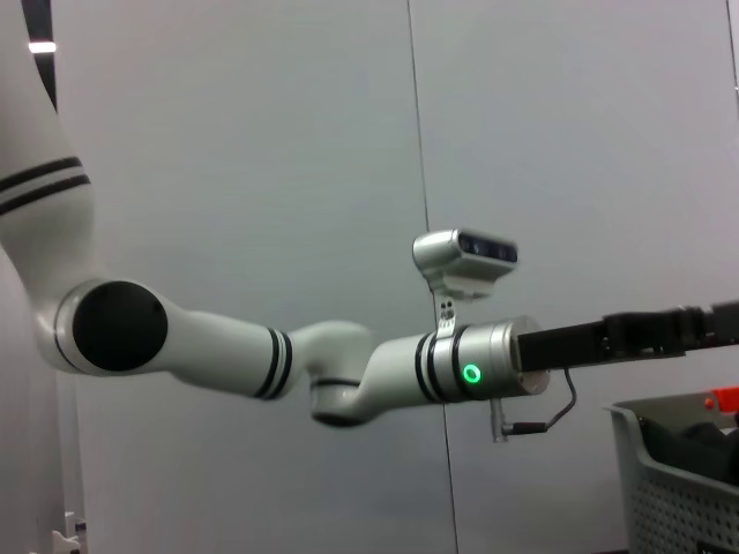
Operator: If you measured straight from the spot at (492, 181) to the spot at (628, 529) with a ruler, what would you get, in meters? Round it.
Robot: My estimate is 0.40 m.
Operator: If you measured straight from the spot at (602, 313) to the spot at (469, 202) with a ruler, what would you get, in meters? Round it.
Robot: My estimate is 0.21 m.
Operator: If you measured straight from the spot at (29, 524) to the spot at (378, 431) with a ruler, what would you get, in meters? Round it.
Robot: My estimate is 1.19 m.
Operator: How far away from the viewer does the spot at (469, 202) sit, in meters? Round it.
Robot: The camera is 0.82 m from the spot at (469, 202).
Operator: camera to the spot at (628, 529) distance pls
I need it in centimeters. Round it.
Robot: Looks like 60 cm.
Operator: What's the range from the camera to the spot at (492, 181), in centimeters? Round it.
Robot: The spot at (492, 181) sits about 82 cm away.
